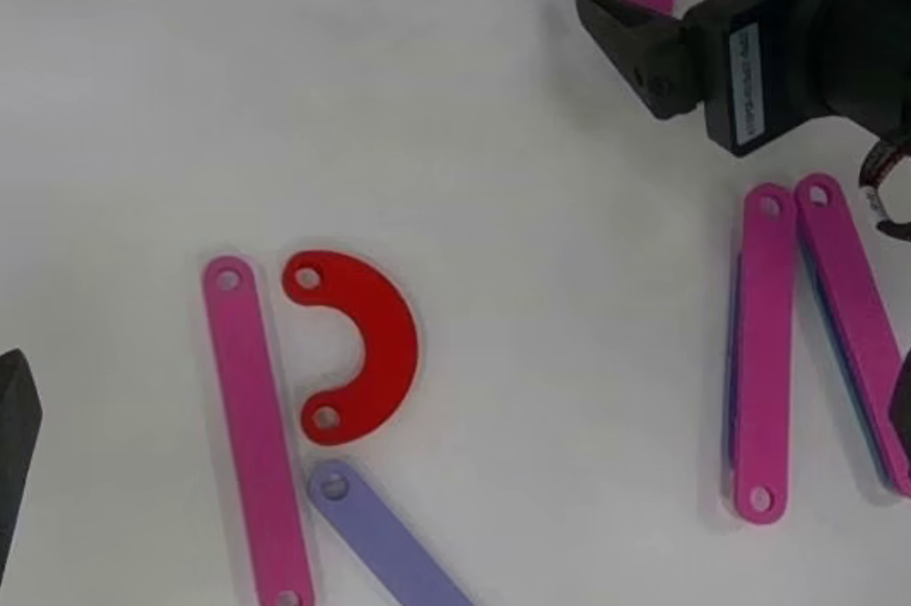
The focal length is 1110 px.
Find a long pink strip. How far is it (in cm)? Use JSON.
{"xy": [769, 207], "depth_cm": 42.4}
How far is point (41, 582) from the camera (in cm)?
35.8
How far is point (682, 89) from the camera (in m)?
0.366
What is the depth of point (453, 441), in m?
0.392
